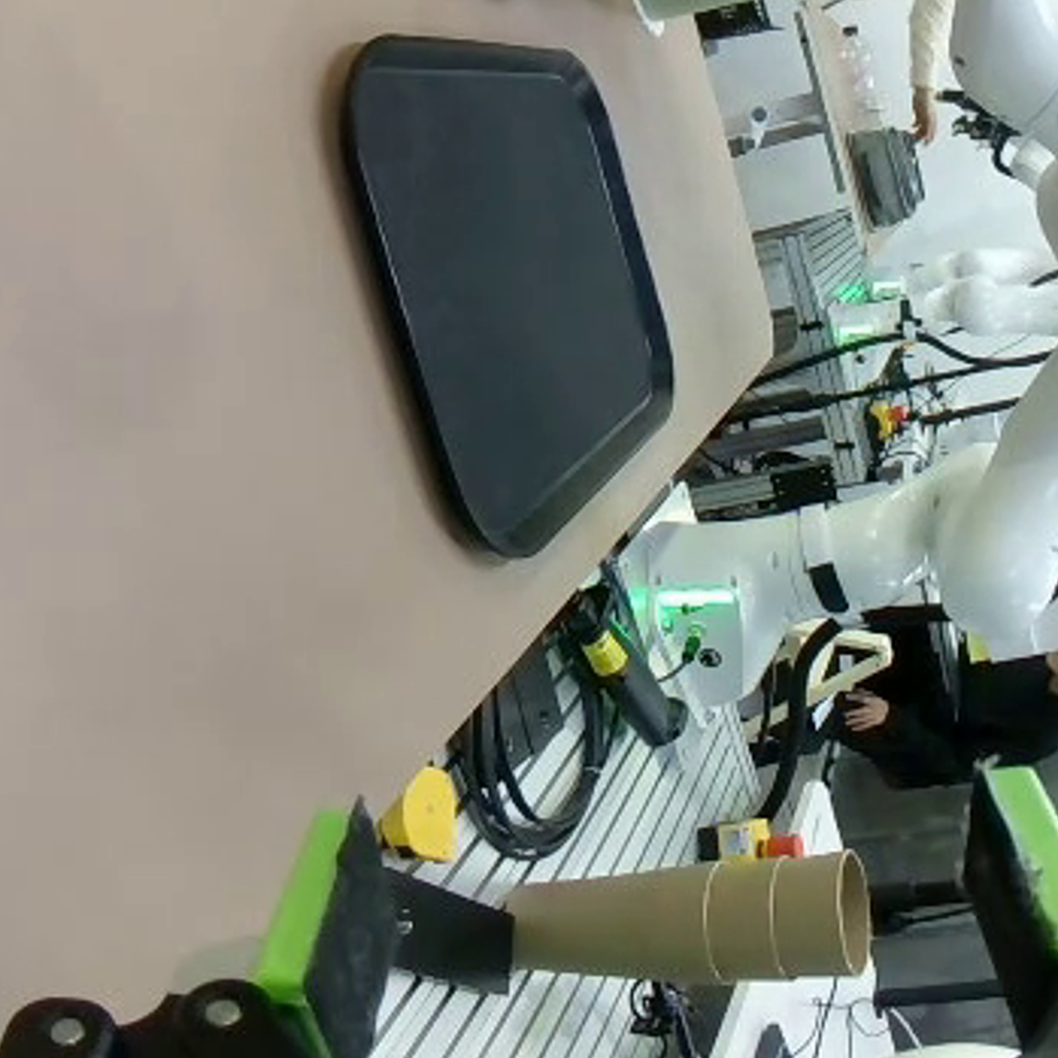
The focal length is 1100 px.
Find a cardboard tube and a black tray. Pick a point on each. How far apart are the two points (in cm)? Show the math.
Cardboard tube: at (816, 889), depth ≈ 64.7 cm
Black tray: at (480, 156), depth ≈ 59.6 cm
Difference across the image ≈ 48.3 cm
Depth difference = 64.7 - 59.6 = 5.1 cm
Total distance = √(difference across the image² + depth difference²) = √(48.3² + 5.1²) = 48.6 cm
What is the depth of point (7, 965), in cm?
21.8
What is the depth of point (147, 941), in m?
0.266
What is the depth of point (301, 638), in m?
0.372
